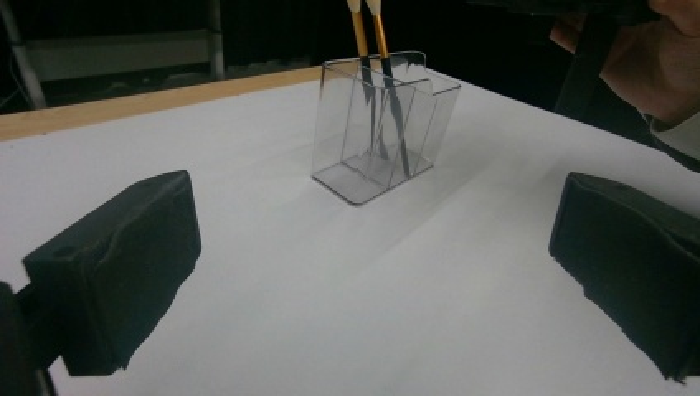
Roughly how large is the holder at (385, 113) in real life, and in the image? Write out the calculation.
True size ≈ 13.3 cm
Opposite edges: (377, 195), (393, 55)
Apparent size = √((393 − 377)² + (195 − 55)²) = 141 px
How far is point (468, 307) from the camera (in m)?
0.23
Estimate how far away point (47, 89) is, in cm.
156.8
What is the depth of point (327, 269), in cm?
24.0
